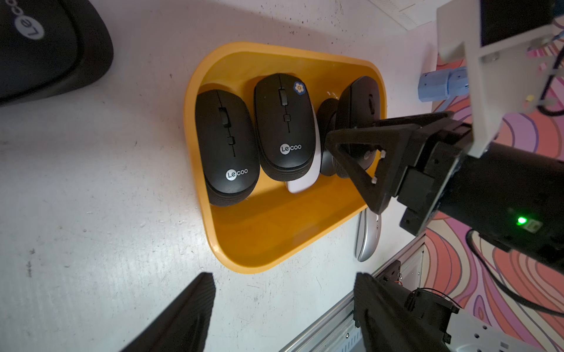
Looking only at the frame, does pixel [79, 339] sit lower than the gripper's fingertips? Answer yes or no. yes
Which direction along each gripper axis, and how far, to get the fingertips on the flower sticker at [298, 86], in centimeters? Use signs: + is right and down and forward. [1.5, -7.3, 13.8]
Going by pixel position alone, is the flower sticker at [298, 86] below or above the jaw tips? above
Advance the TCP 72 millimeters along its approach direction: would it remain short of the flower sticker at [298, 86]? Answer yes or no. yes
